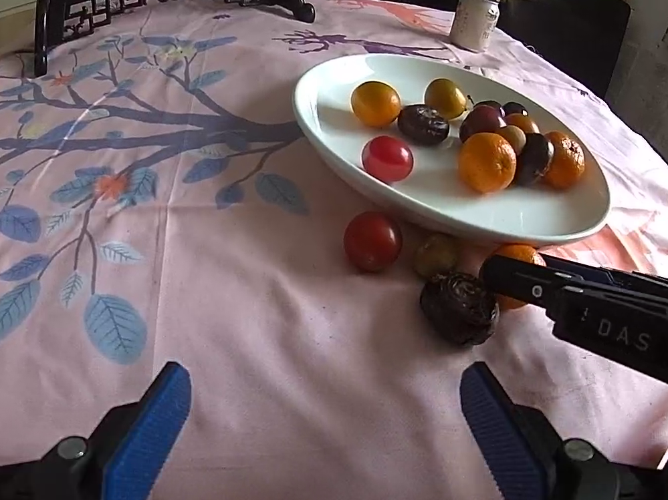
[request] Does the white plate located at (544,219) come after or before the image centre in a right-to-left scan?
1. before
2. after
[reply] 1.
[request] For the white plate located at (544,219) to come late in a sideways sweep across the picture, which side should the sweep start on, left or right?
1. right
2. left
[reply] 2.
